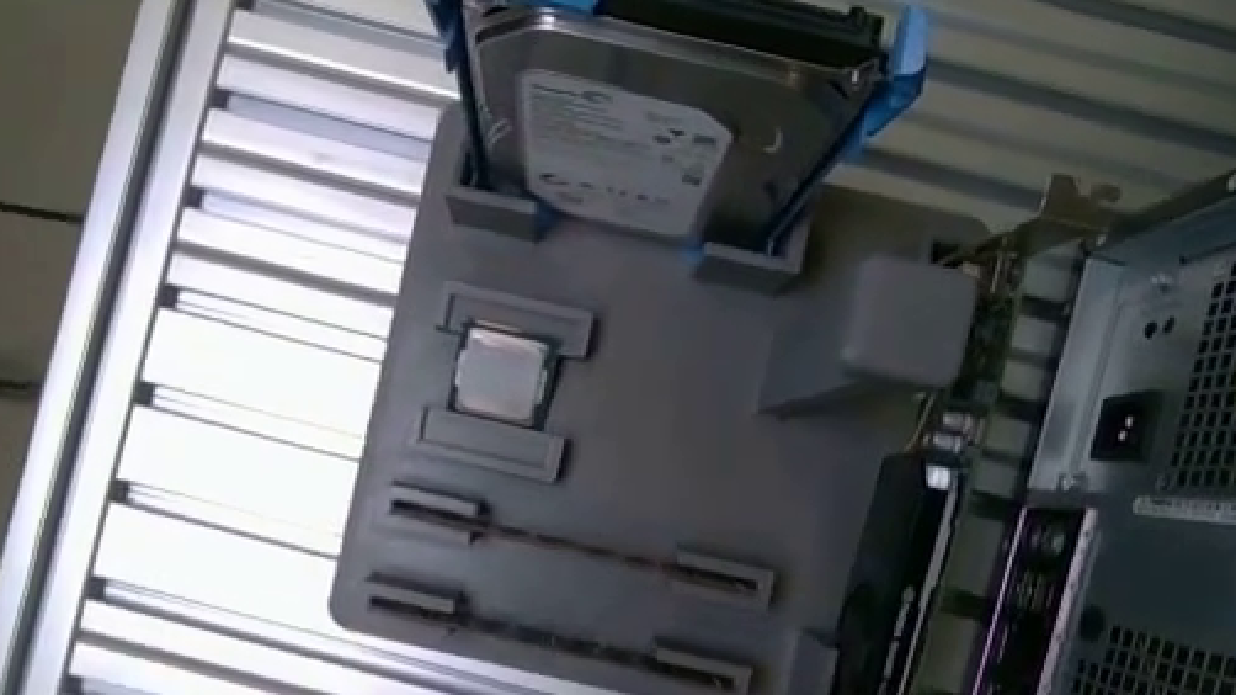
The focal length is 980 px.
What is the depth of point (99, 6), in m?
1.142
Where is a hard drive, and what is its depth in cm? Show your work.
Location: (656, 102)
Edge pixels: (445, 37), (860, 144)
Size in pixels = √((860 - 445)² + (144 - 37)²) = 429 px
Real size ≈ 10.9 cm
Depth = focal length · real size / size in pixels = 980 · 10.9 / 429 = 24.9 cm
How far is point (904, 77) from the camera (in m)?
0.214
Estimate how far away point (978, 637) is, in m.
0.378
